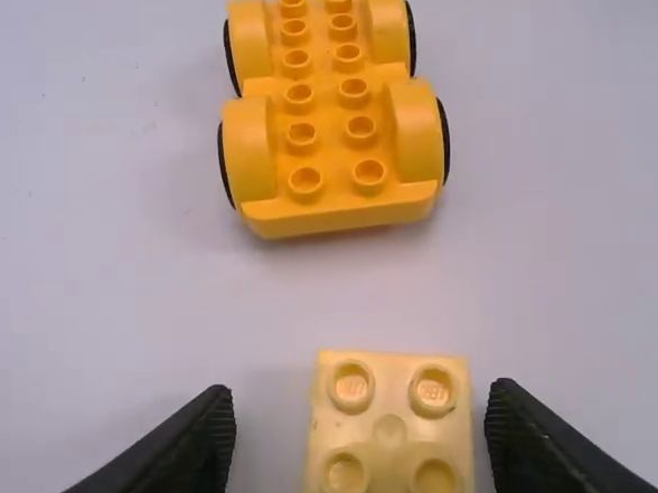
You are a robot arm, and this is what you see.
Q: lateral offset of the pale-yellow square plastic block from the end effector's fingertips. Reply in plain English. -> My estimate is 0.5 centimetres right.
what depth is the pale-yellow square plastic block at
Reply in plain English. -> 8.2 centimetres.
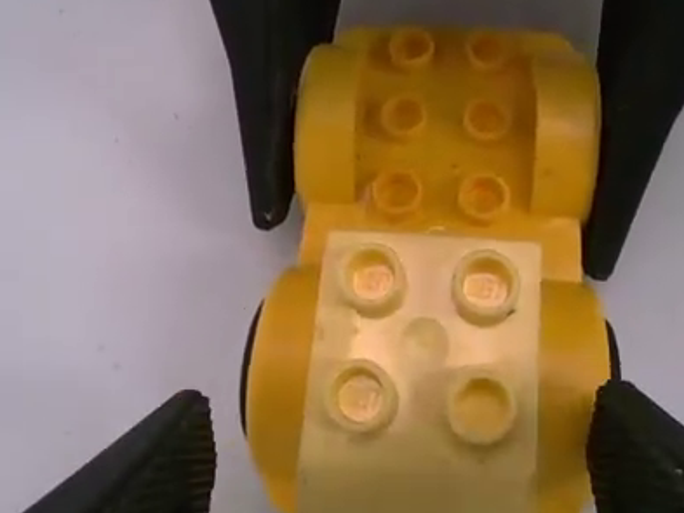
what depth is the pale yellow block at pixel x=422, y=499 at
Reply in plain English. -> 8.9 centimetres.
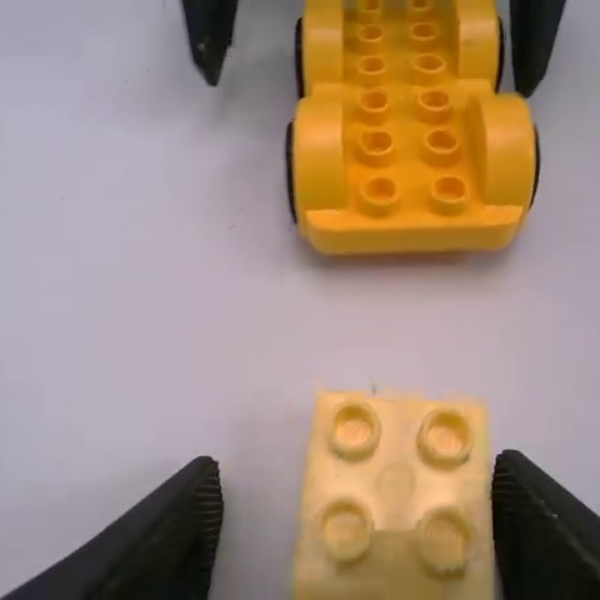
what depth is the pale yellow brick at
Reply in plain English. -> 8.3 centimetres.
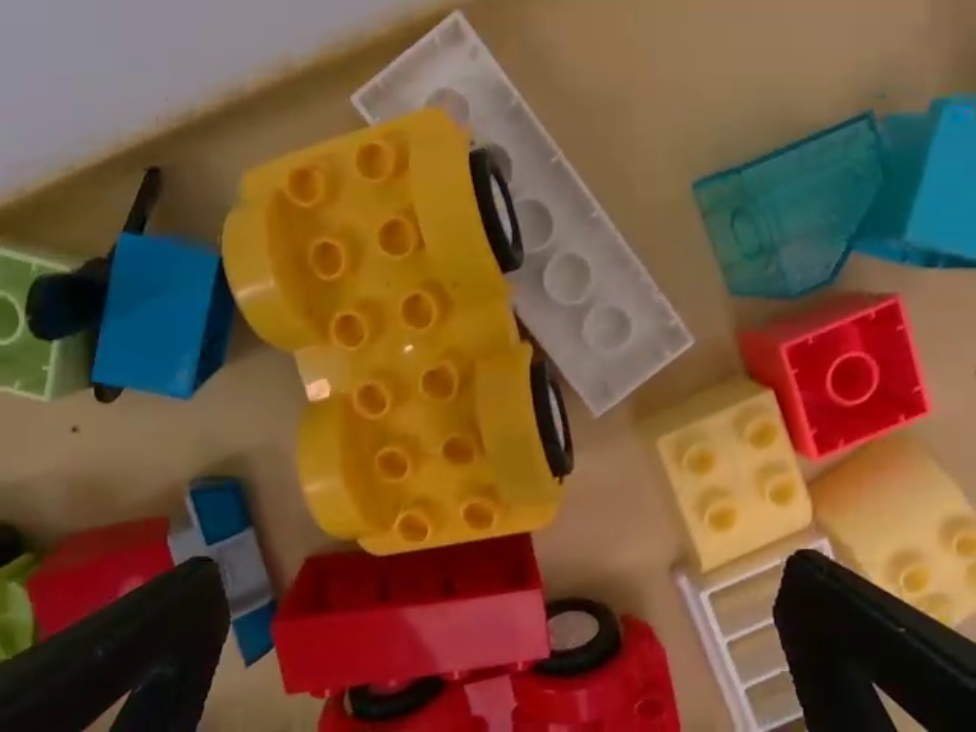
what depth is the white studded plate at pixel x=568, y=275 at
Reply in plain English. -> 15.2 centimetres.
